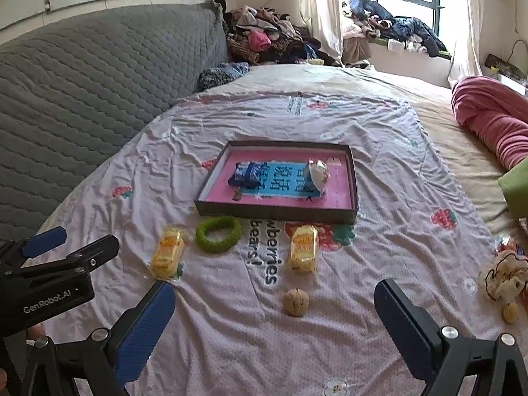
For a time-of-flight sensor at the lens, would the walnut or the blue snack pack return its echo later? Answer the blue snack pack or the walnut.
the blue snack pack
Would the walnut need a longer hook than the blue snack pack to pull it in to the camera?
no
